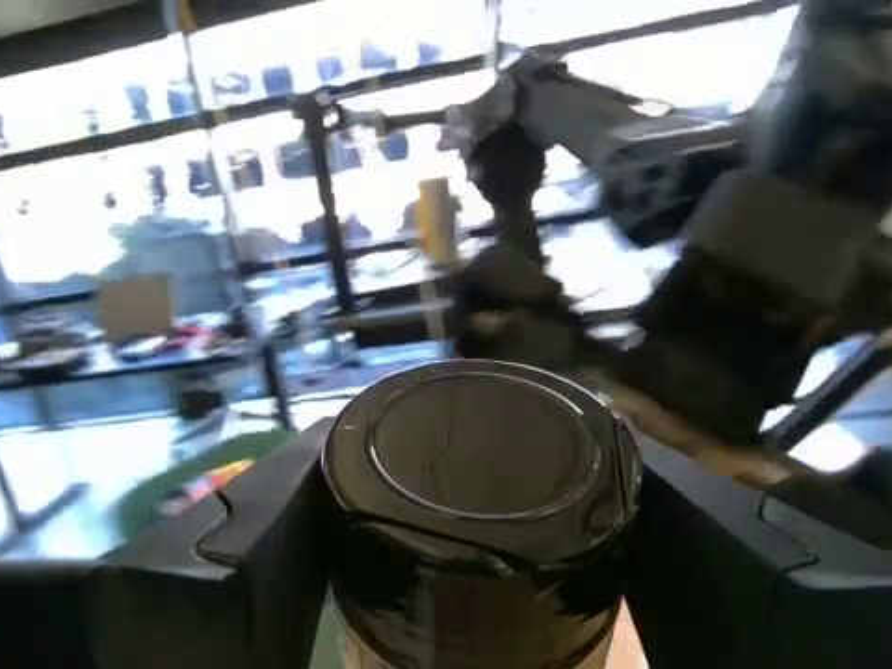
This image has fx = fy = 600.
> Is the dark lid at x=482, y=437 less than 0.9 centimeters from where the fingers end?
Nope.
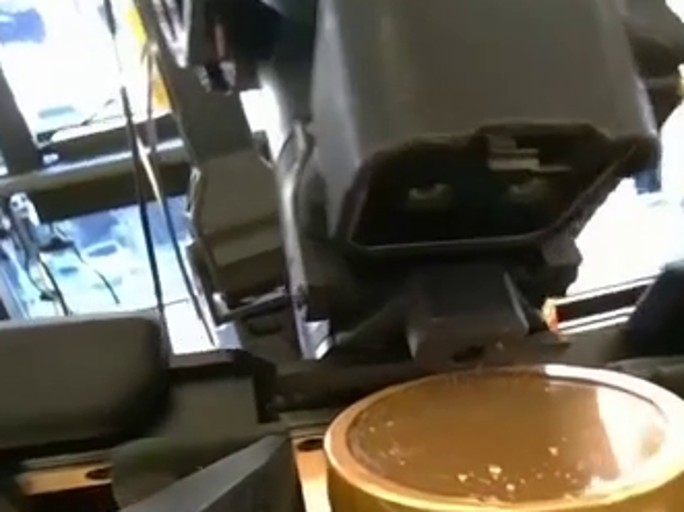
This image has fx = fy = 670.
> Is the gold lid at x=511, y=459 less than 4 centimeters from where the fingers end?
Yep.
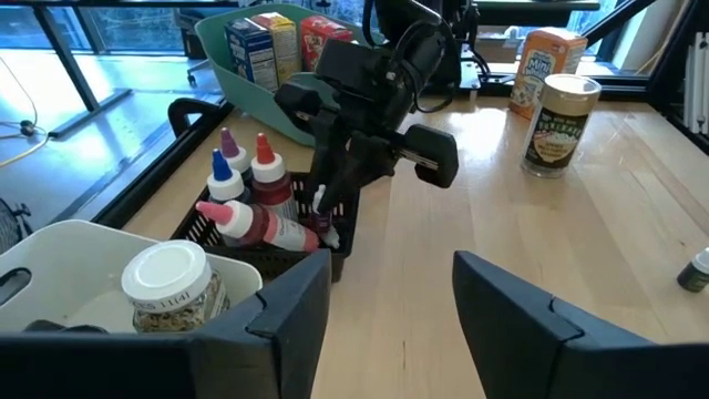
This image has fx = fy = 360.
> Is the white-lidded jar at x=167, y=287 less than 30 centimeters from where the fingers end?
Yep.
